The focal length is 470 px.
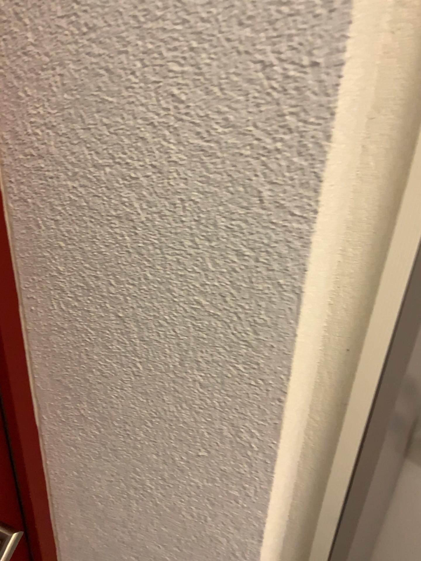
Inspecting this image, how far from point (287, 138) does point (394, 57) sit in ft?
1.09

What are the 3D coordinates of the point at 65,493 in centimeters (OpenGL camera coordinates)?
(-20, -30, -64)

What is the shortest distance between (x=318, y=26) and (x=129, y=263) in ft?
0.80

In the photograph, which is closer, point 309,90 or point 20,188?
point 309,90

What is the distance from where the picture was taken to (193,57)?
328 millimetres

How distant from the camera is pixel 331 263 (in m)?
0.48

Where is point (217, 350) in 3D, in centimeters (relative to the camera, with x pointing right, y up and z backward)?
(1, -7, -43)

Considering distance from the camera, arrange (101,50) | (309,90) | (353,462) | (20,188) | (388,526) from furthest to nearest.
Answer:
1. (388,526)
2. (353,462)
3. (20,188)
4. (101,50)
5. (309,90)

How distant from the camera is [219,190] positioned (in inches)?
14.3

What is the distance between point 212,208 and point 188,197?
2 centimetres

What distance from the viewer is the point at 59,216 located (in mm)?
441

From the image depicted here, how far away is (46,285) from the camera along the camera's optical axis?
0.49 meters

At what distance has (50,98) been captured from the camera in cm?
39

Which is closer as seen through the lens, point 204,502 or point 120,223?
point 120,223

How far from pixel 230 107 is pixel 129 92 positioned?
84 mm

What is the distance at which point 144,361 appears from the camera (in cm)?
47

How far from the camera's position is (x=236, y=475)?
481 millimetres

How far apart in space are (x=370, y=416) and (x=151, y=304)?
1.49ft

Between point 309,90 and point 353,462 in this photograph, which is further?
point 353,462

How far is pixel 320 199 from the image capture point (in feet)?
1.13

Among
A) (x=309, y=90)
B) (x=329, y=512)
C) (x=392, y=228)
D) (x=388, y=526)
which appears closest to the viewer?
(x=309, y=90)

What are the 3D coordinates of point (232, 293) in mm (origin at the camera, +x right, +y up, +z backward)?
(19, -16, -394)

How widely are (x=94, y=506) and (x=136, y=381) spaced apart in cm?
25
